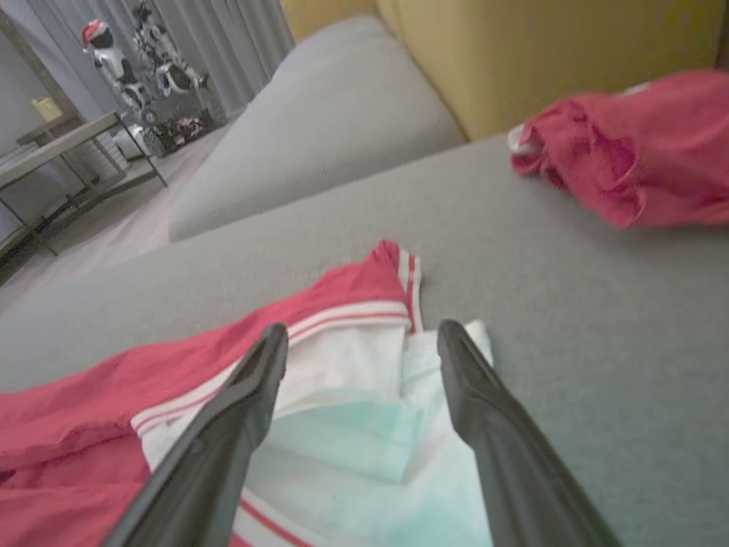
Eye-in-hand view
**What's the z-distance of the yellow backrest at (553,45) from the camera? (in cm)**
47.1

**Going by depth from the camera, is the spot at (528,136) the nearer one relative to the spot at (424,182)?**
yes

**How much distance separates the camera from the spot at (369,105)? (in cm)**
71.5

